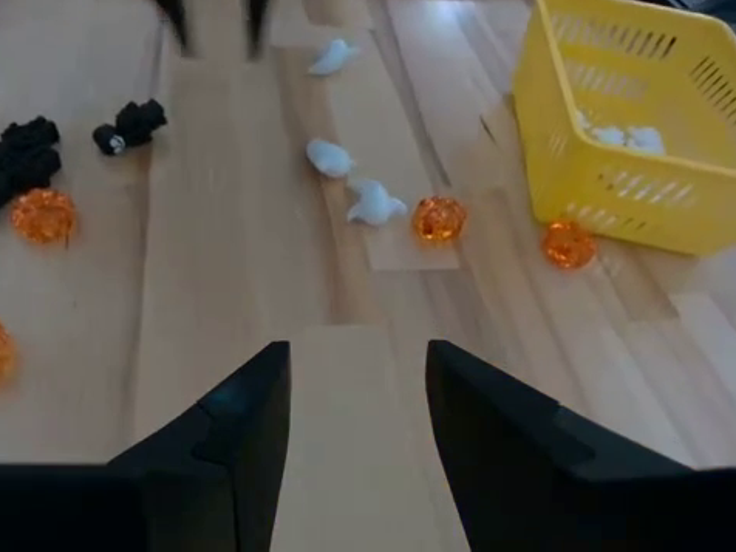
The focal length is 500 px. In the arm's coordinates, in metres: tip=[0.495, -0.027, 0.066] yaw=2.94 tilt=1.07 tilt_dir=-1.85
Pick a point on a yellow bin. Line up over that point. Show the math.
Yellow bin: at (636, 65)
Where the gripper would land: (314, 468)
Error right in the picture ≈ 0.193 m
Error up in the picture ≈ 0.238 m
Picture right, in the arm's axes = (cos(yaw), sin(yaw)) = (cos(2.94), sin(2.94)) = (-0.980, 0.200)
Picture up, in the arm's axes = (-sin(yaw), cos(yaw)) = (-0.200, -0.980)
Move = error right × picture right + error up × picture up = 0.193 × (-0.980, 0.200) + 0.238 × (-0.200, -0.980) = (-0.237, -0.195) m
Target = tip + move = (0.495, -0.027) + (-0.237, -0.195) = (0.258, -0.222) m
Length of the move = √((-0.237)² + (-0.195)²) = 0.307 m
Lined up already (within 0.02 m)? 0.307 ≥ 0.02, so no
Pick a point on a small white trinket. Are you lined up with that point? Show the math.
Small white trinket: at (378, 206)
Where the gripper would land: (314, 468)
Error right in the picture ≈ 0.026 m
Error up in the picture ≈ 0.111 m
Picture right, in the arm's axes = (cos(yaw), sin(yaw)) = (cos(2.94), sin(2.94)) = (-0.980, 0.200)
Picture up, in the arm's axes = (-sin(yaw), cos(yaw)) = (-0.200, -0.980)
Move = error right × picture right + error up × picture up = 0.026 × (-0.980, 0.200) + 0.111 × (-0.200, -0.980) = (-0.048, -0.104) m
Target = tip + move = (0.495, -0.027) + (-0.048, -0.104) = (0.447, -0.131) m
Length of the move = √((-0.048)² + (-0.104)²) = 0.115 m
Lined up (within 0.02 m)? 0.115 ≥ 0.02, so no
